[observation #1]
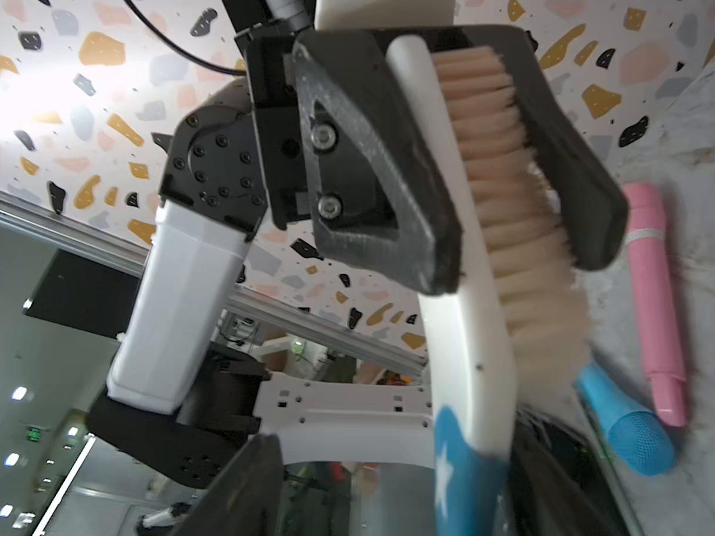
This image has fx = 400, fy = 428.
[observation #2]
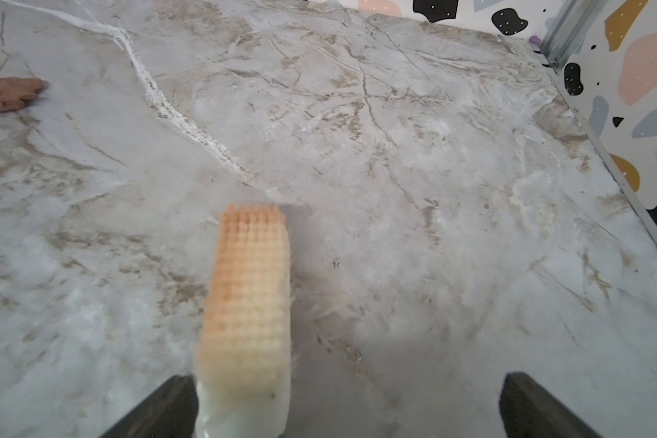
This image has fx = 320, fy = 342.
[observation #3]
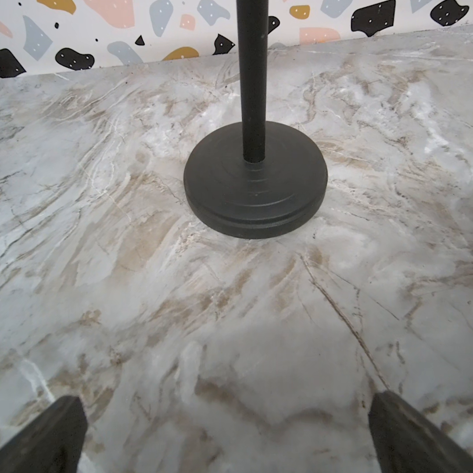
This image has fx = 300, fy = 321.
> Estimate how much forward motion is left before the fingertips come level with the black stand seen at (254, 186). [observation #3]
14.4 centimeters.
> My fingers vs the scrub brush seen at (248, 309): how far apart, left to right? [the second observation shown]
Left: 4.1 centimeters.
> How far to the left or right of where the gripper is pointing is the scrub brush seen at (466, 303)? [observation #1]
Right: 1.3 centimeters.
